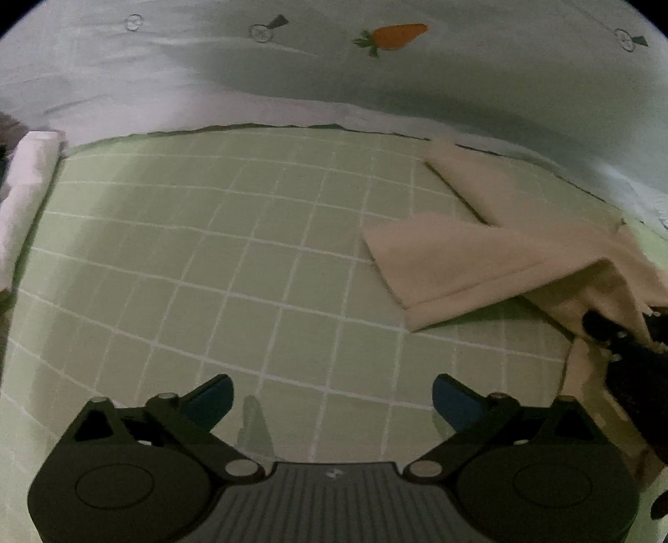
green grid mat position in the image: <208, 250>
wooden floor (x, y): Can't see any wooden floor.
depth of the spot at pixel <342, 398> (centimeters): 14.5
pixel of the beige garment: <459, 259>
